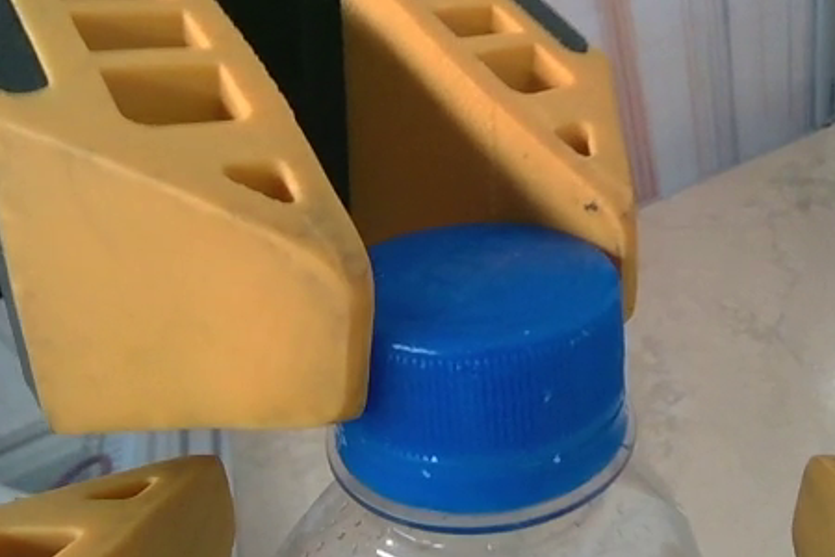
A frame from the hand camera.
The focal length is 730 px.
> How far off are the gripper fingertips from the blue-capped bottle at 488,535, in mm? Just the number.
25
